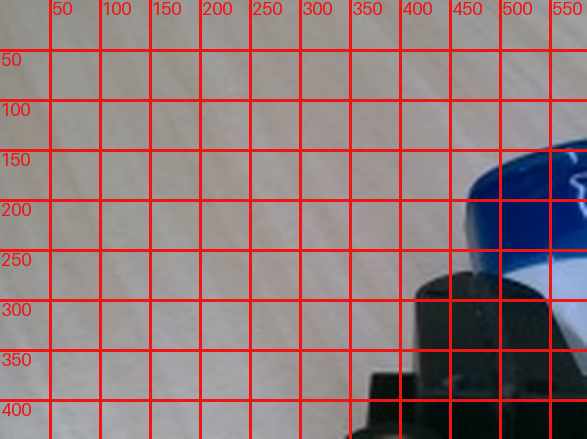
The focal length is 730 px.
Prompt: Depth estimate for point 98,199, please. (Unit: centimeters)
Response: about 17.5 centimeters

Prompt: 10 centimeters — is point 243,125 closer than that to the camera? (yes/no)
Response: no

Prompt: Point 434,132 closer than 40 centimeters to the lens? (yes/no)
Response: yes

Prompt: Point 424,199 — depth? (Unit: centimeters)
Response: about 15.5 centimeters

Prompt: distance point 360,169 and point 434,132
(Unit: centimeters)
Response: about 1.9 centimeters

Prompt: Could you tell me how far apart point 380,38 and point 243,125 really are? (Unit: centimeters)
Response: about 4.0 centimeters

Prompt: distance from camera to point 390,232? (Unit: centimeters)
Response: about 15.3 centimeters

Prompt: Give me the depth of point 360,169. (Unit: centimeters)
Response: about 16.3 centimeters

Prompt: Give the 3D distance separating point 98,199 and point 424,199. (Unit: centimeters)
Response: about 7.4 centimeters

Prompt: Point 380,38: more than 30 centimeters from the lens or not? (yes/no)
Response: no

